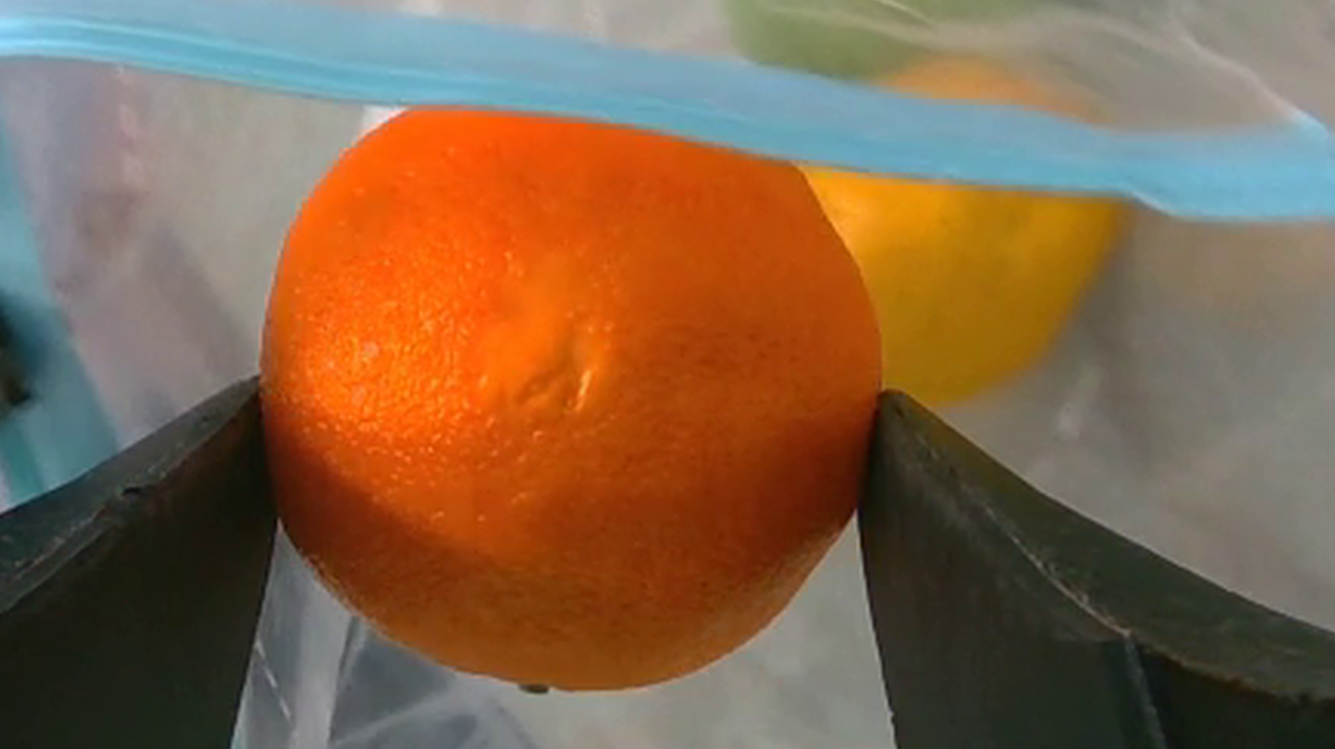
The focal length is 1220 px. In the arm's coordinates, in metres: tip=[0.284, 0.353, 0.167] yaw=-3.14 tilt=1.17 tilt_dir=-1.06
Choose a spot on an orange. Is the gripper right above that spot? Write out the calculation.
Orange: pixel (575, 349)
Going straight down, the gripper lands at: (566, 414)
Error right in the image ≈ 0.022 m
Error up in the image ≈ 0.008 m
Image right, in the arm's axes = (cos(yaw), sin(yaw)) = (cos(-3.14), sin(-3.14)) = (-1.000, -0.002)
Image up, in the arm's axes = (-sin(yaw), cos(yaw)) = (0.002, -1.000)
Move = error right × image right + error up × image up = 0.022 × (-1.000, -0.002) + 0.008 × (0.002, -1.000) = (-0.022, -0.008) m
Target = tip + move = (0.284, 0.353) + (-0.022, -0.008) = (0.262, 0.345) m
Length of the move = √((-0.022)² + (-0.008)²) = 0.023 m
Lined up (within 0.02 m)? 0.023 ≥ 0.02, so no
